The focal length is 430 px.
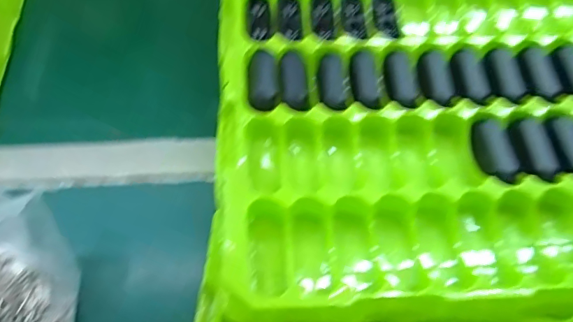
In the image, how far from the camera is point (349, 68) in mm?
375

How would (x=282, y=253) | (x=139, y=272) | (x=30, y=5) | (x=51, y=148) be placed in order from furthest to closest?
(x=30, y=5)
(x=51, y=148)
(x=139, y=272)
(x=282, y=253)

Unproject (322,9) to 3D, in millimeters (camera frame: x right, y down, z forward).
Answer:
(35, -149, 421)

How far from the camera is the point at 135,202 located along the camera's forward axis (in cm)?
36.3

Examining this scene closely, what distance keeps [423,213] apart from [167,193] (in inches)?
8.71

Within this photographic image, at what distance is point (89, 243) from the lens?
32.7 cm

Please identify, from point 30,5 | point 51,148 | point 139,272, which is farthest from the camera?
point 30,5

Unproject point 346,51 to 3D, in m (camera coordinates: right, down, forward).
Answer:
(0.054, -0.098, 0.383)

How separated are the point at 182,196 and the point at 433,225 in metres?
0.22

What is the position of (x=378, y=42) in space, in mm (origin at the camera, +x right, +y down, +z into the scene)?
(83, -107, 388)

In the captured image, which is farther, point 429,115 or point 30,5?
point 30,5

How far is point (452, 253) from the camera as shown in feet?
1.02

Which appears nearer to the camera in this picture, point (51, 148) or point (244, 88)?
point (244, 88)

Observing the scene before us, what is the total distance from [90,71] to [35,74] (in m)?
0.07

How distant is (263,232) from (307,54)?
16.9cm

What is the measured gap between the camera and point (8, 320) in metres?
0.30

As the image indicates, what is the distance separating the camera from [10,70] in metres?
0.45

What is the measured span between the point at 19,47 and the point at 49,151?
149 mm

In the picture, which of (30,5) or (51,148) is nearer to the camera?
(51,148)

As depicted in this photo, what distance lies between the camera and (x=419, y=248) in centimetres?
31.0

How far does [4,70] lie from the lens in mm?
442

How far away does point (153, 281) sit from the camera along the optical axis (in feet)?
1.19

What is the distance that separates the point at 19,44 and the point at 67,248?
0.28 meters
